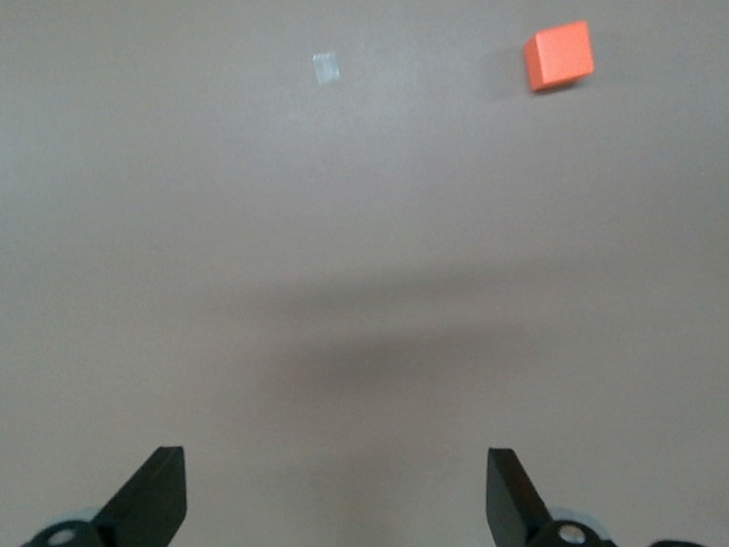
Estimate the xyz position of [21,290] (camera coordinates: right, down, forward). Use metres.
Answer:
(-0.410, 0.020, 0.611)

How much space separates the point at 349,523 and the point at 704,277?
0.514 meters

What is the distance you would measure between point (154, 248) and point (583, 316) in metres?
0.499

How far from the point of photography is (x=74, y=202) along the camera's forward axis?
58.7 cm

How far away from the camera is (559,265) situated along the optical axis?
0.570 metres

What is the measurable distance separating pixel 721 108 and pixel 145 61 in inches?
24.35

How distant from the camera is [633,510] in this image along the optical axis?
0.622 meters

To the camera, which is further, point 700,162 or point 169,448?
point 700,162

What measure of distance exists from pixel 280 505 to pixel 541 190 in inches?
19.53

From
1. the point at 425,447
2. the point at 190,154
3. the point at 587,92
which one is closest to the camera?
the point at 587,92

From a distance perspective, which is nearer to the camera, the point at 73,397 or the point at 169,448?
the point at 169,448

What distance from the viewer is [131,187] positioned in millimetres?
580

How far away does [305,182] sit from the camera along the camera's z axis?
22.35 inches

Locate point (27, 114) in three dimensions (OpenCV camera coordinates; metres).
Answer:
(-0.379, -0.179, 0.570)

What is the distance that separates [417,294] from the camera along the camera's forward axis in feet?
1.920

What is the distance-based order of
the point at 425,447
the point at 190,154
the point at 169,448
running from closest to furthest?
the point at 169,448 < the point at 190,154 < the point at 425,447

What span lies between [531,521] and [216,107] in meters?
0.541

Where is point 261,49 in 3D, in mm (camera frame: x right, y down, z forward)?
(-110, -240, 543)

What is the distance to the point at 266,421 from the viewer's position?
0.626m

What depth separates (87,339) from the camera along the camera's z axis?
2.029 feet

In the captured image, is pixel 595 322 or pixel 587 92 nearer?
pixel 587 92

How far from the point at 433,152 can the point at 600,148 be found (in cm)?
18.0

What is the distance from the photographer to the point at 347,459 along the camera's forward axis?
24.82 inches
